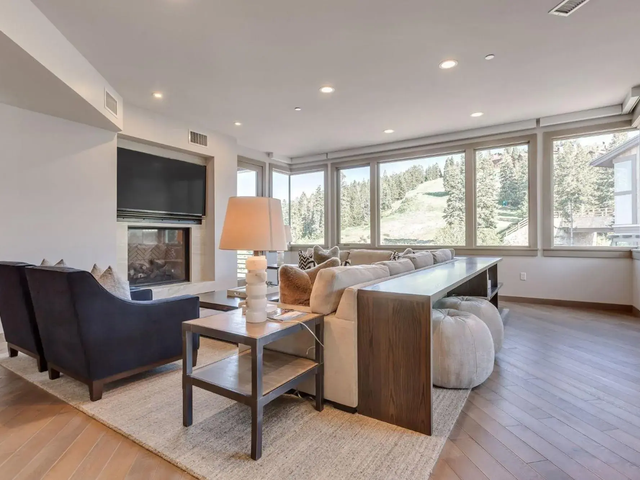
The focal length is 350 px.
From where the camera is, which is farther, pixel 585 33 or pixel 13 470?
pixel 585 33

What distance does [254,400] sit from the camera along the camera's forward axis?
1564 mm

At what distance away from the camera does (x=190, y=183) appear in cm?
526

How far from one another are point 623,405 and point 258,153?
19.6ft

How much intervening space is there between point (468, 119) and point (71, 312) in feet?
16.0

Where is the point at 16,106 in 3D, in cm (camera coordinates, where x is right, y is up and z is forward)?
(-293, 129, 344)

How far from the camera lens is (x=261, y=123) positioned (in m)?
4.98

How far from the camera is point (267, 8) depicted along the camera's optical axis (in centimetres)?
246

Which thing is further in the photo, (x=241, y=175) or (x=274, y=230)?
(x=241, y=175)

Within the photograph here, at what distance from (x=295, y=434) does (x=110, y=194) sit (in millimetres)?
3744

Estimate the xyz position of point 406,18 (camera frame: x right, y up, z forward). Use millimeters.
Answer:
(649, 1659, 2559)

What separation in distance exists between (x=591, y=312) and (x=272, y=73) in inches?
188

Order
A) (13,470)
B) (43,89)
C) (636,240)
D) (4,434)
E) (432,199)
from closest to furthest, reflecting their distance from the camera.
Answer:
(13,470)
(4,434)
(43,89)
(636,240)
(432,199)

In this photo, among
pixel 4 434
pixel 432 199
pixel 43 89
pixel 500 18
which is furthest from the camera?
pixel 432 199

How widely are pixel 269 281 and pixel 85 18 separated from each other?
3533mm

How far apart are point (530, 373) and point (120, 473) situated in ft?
8.45

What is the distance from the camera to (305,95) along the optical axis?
3988 millimetres

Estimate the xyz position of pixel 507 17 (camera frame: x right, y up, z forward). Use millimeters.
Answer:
(1397, 1658, 2520)

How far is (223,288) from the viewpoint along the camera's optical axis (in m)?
5.67

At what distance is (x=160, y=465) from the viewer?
1.55m

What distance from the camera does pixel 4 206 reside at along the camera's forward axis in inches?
134

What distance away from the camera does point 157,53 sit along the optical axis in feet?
10.0

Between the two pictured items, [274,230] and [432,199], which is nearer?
[274,230]
